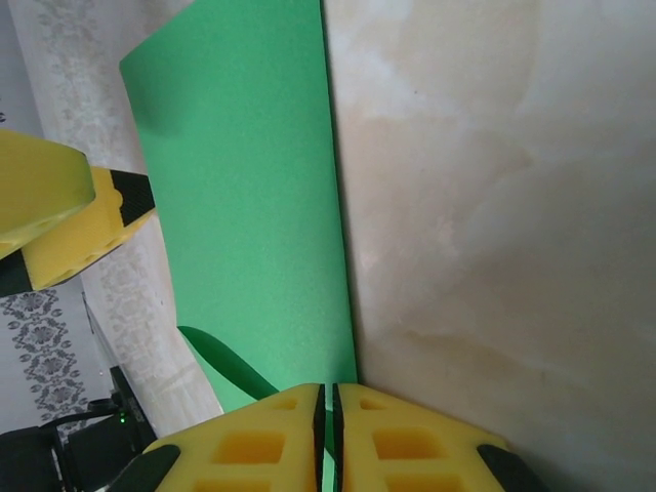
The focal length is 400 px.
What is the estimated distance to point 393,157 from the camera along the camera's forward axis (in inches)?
2.75

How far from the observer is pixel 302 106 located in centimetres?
8.2

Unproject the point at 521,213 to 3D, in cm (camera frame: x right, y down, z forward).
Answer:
(2.6, -0.5, 5.5)

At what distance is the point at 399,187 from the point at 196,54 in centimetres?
7.3

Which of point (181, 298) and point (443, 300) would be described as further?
point (181, 298)

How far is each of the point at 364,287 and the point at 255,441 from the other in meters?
0.04

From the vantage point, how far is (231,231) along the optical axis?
0.383 feet

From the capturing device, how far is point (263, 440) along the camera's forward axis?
70 millimetres

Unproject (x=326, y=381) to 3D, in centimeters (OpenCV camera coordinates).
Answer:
(0.0, 3.3, 10.0)

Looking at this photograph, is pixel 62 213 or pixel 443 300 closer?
pixel 443 300

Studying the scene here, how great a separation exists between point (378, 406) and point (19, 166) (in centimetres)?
10.0

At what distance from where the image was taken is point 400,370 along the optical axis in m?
0.08

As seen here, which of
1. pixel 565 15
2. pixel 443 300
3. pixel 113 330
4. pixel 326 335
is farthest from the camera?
pixel 113 330

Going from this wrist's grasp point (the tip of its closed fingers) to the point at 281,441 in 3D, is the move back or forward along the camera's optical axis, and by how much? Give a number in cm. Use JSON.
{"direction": "back", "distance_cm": 2.6}

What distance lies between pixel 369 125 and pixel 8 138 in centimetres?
8.7

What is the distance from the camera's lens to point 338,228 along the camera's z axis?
0.274ft

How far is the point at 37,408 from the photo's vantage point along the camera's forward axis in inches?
25.87

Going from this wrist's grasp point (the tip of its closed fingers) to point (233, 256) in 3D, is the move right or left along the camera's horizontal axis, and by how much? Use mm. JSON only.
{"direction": "left", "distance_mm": 29}

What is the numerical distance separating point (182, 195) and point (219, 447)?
0.302 ft

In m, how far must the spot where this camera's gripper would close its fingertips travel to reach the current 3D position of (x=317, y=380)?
0.01

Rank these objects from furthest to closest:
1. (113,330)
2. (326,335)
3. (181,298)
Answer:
(113,330), (181,298), (326,335)

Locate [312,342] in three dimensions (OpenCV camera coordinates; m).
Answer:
(-0.004, 0.023, 0.100)

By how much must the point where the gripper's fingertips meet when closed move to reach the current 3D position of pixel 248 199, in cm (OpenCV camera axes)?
(-2.1, -4.9, 1.2)

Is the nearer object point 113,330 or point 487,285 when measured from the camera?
point 487,285

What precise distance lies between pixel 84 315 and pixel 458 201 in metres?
0.75

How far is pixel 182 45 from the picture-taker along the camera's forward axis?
11.2 cm

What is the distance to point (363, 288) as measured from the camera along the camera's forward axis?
85mm
